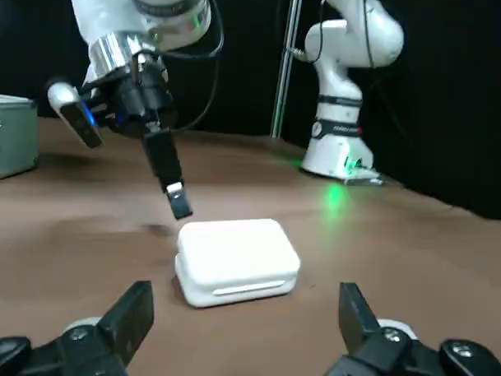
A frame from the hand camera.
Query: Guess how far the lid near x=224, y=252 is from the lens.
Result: ~287 mm
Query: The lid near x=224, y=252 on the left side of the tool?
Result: yes
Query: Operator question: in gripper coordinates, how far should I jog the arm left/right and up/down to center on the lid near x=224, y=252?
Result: left by 30 mm, then down by 29 mm
